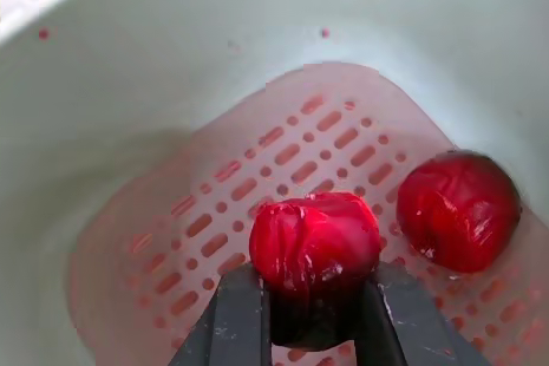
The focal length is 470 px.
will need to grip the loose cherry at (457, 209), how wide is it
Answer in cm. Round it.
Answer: 3 centimeters, roughly.
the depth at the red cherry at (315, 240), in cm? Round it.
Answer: The red cherry at (315, 240) sits about 8 centimeters away.
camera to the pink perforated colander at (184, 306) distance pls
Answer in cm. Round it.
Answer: I'd estimate 13 centimeters.
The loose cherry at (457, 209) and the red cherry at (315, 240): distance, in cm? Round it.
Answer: roughly 6 centimeters
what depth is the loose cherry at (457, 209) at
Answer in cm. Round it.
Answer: 12 centimeters or so.
